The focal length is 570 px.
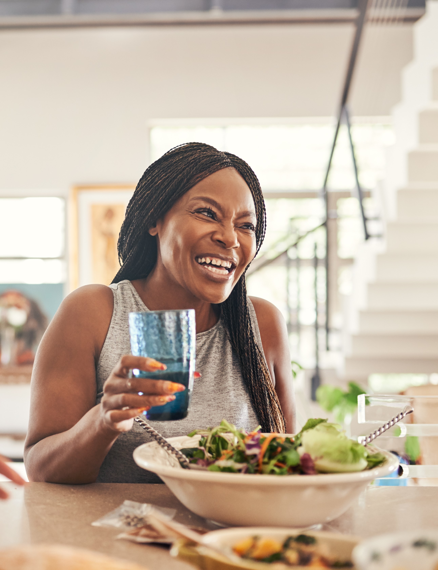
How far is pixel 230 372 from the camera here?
1.30 m

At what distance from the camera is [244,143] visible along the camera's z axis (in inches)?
234

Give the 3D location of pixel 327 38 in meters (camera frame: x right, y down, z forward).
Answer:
(1.10, -2.50, 5.75)

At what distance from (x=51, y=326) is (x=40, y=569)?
78 centimetres

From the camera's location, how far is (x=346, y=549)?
0.49 meters

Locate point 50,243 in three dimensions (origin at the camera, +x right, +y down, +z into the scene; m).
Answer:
(-1.75, -0.43, 5.88)

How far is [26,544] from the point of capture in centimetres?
67

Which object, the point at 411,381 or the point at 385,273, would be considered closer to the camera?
the point at 385,273

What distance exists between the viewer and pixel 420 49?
3.80 m

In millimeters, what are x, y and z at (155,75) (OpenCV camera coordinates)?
(-642, -2134, 5758)

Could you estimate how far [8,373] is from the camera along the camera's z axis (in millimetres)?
5605

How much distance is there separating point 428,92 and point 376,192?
0.75 m

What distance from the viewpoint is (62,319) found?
3.86 ft

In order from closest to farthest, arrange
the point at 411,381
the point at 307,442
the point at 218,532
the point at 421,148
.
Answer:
the point at 218,532, the point at 307,442, the point at 421,148, the point at 411,381

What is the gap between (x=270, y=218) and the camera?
234 inches

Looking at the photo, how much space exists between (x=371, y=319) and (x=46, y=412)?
9.71ft

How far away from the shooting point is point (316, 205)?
5957 millimetres

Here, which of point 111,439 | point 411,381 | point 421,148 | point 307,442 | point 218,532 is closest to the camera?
point 218,532

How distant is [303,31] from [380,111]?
1.13 m

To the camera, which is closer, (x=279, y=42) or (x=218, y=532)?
(x=218, y=532)

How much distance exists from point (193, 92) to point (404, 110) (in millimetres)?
2570

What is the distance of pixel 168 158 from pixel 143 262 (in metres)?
0.26

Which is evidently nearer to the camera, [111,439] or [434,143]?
[111,439]
